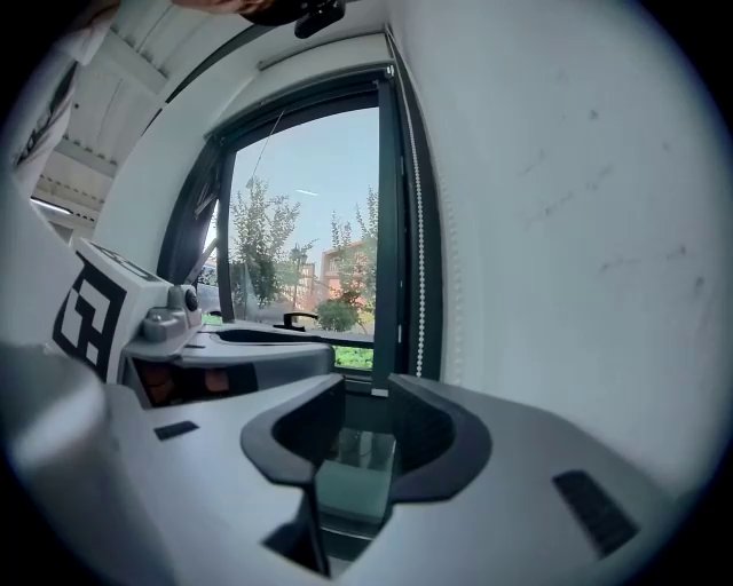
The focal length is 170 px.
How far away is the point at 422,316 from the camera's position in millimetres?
183

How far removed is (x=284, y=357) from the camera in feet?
0.311

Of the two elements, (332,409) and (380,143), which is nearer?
(332,409)

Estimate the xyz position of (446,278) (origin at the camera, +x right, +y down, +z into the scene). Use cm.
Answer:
(8.6, -1.2, 17.5)

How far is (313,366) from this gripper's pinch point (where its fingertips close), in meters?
0.029

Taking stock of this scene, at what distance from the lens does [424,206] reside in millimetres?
199

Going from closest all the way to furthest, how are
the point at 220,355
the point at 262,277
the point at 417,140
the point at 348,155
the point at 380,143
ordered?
the point at 220,355 → the point at 417,140 → the point at 380,143 → the point at 348,155 → the point at 262,277

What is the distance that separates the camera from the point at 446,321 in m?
0.171

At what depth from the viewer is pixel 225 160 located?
49.5cm

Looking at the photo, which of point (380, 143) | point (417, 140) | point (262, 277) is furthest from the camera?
point (262, 277)

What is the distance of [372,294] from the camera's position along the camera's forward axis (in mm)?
466

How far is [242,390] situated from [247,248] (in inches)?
24.73

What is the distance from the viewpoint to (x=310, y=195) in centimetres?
48.0

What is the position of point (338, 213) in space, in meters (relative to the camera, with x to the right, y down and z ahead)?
(-0.079, -0.219, 0.468)

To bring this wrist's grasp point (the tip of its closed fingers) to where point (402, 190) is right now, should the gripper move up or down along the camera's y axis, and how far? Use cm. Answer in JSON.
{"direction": "up", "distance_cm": 21.3}

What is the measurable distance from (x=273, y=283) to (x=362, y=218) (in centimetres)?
35.7

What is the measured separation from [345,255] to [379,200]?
0.242m

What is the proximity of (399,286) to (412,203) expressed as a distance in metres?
0.112

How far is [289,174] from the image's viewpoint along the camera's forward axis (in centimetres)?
49.0

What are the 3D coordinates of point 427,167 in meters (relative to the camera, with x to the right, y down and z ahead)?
(0.086, -0.170, 0.203)

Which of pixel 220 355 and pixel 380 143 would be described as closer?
pixel 220 355

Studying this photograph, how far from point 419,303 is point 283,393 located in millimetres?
157

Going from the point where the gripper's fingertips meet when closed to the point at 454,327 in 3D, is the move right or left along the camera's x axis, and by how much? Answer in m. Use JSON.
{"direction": "right", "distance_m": 0.093}

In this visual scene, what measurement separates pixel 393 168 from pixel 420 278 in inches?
7.98

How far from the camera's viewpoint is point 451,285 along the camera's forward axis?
164 millimetres

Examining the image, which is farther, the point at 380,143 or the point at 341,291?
the point at 341,291

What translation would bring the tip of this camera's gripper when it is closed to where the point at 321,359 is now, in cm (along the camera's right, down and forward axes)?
(-2.5, -0.3, 0.9)
